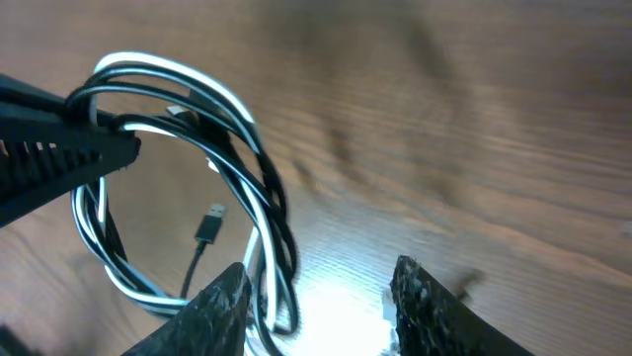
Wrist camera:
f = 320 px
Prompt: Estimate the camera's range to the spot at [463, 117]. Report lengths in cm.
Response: 26.9 cm or so.

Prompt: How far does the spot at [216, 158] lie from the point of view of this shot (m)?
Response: Looks like 0.142 m.

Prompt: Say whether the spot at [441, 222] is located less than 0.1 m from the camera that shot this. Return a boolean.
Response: False

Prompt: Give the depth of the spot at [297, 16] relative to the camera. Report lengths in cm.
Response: I'd say 34.3 cm.

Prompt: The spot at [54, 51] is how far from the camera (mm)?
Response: The spot at [54, 51] sits about 532 mm away.

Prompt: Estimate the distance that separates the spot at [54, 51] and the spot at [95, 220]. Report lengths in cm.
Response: Around 54.2 cm, point to point.

